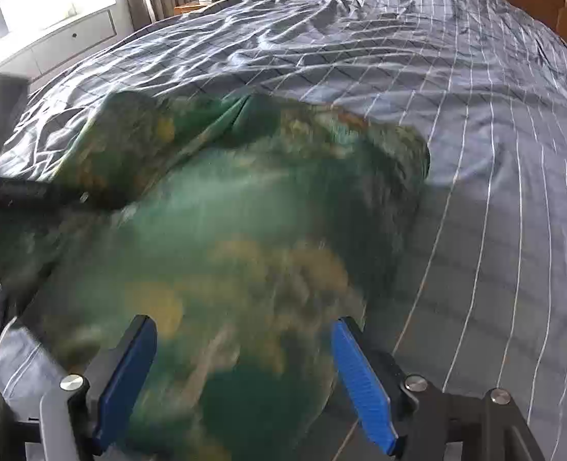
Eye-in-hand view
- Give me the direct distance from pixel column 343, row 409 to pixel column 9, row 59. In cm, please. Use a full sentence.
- From pixel column 343, row 409 to pixel column 9, row 59 it is 218 cm.
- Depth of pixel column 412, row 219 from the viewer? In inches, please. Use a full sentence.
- The range from the camera to pixel column 412, row 219 is 11 in.
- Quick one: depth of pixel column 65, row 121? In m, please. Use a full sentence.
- Pixel column 65, row 121 is at a depth of 0.47 m.
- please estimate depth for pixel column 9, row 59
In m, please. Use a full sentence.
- From the lens, pixel column 9, row 59 is about 1.11 m away.
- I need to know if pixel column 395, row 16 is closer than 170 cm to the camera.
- yes
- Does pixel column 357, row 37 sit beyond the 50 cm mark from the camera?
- yes
